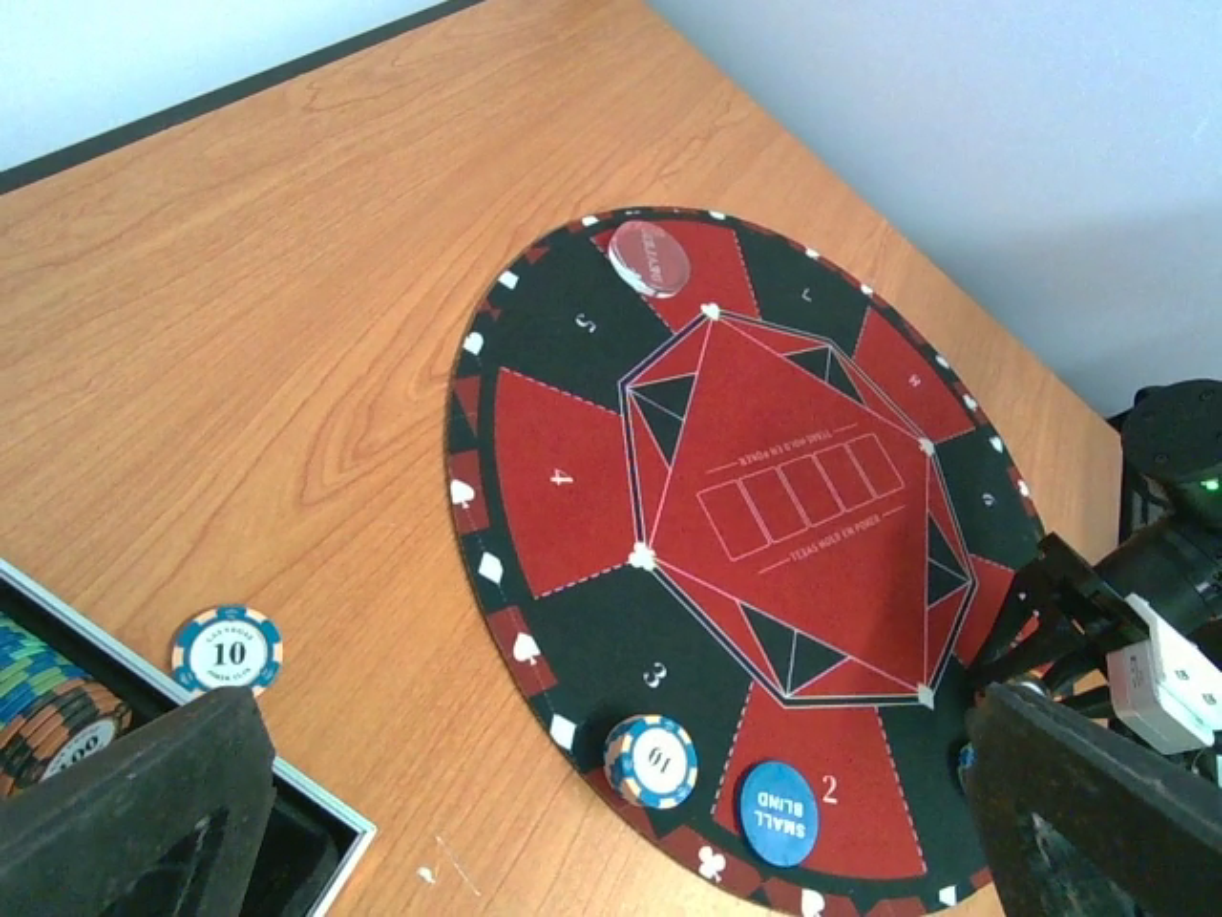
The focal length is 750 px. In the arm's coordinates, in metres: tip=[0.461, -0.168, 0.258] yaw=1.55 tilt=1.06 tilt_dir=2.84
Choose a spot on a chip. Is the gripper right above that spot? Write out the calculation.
Chip: pixel (226, 648)
Going straight down, the gripper lands at: (343, 852)
Gap right in the image ≈ -0.055 m
Gap up in the image ≈ 0.073 m
Image right, in the arm's axes = (cos(yaw), sin(yaw)) = (cos(1.55), sin(1.55)) = (0.021, 1.000)
Image up, in the arm's axes = (-sin(yaw), cos(yaw)) = (-1.000, 0.021)
Move = gap right · image right + gap up · image up = -0.055 · (0.021, 1.000) + 0.073 · (-1.000, 0.021) = (-0.074, -0.053) m
Goal = tip + move = (0.461, -0.168) + (-0.074, -0.053) = (0.387, -0.221) m
Distance to move = √((-0.074)² + (-0.053)²) = 0.091 m
Lined up (within 0.02 m)? 0.091 ≥ 0.02, so no
